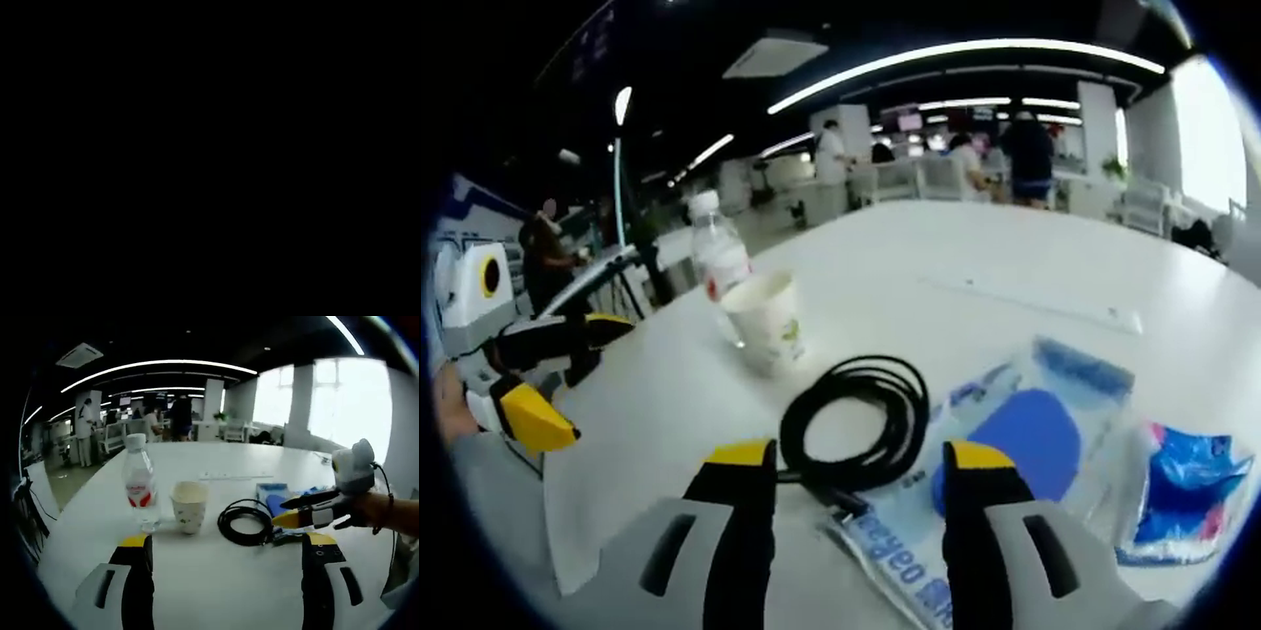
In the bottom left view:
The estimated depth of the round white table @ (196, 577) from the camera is 16.0cm.
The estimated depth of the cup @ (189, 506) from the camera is 20.3cm.
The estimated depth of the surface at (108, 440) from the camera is 201.0cm.
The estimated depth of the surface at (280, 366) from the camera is 259.4cm.
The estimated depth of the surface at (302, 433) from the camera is 142.4cm.
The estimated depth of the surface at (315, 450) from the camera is 221.7cm.
